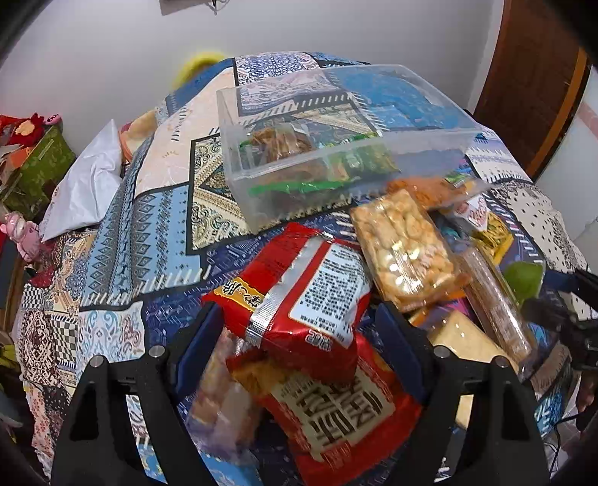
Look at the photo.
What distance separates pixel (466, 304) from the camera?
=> 137 millimeters
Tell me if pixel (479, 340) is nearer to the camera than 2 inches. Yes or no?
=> No
